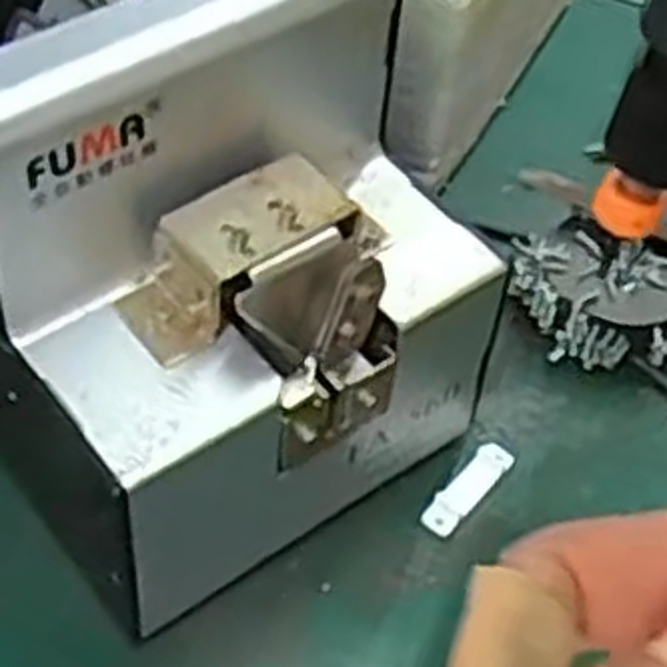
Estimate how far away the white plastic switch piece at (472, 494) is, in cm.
37.8
